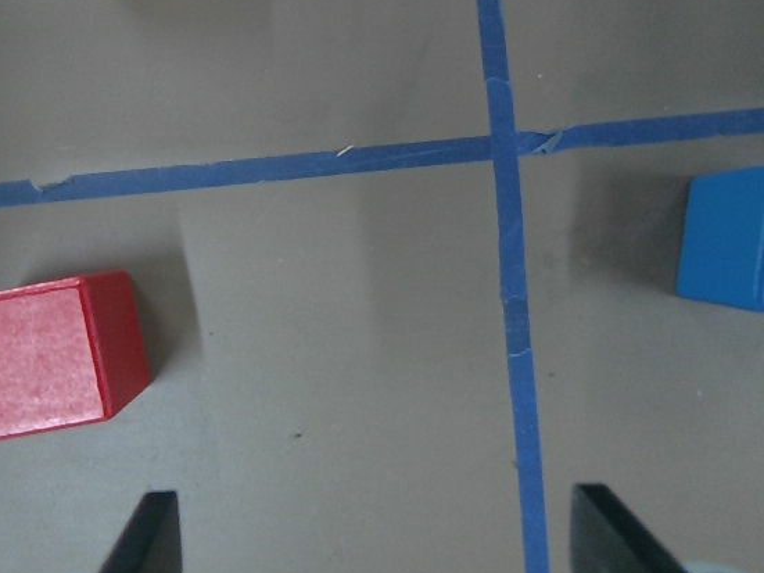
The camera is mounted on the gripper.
Relative to the gripper, how far over to the left or right is the red block at (47, 353)? -> Left 10.3 cm
What's the camera's distance to the red block at (47, 353)? -> 21.3 cm
